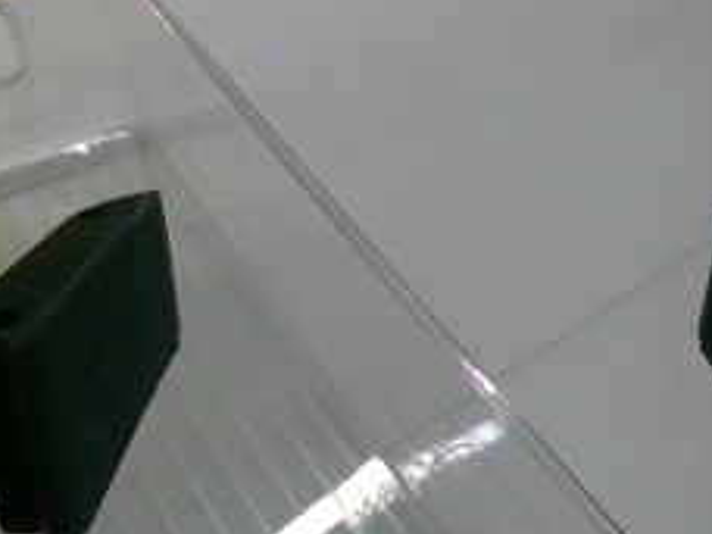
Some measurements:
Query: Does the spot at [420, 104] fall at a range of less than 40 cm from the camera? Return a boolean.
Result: True
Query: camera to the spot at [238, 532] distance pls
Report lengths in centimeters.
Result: 18.6 cm.
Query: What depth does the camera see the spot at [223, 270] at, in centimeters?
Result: 24.3 cm.
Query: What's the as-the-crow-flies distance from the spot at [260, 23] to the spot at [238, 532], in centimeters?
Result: 25.3 cm.
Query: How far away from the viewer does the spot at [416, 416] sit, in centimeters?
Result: 21.3 cm.
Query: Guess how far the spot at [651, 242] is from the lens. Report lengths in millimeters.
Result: 271 mm.
